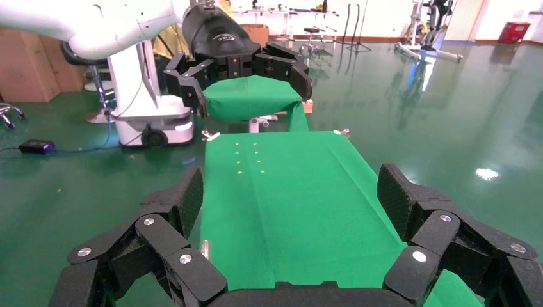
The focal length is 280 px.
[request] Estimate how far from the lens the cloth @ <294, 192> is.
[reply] 81.2 cm
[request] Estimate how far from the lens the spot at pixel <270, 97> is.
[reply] 139.4 cm
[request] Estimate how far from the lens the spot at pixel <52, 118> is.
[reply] 226.5 cm
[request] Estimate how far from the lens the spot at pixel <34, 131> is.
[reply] 207.3 cm
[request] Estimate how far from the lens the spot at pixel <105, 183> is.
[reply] 155.1 cm
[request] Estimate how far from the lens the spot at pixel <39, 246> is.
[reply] 119.8 cm
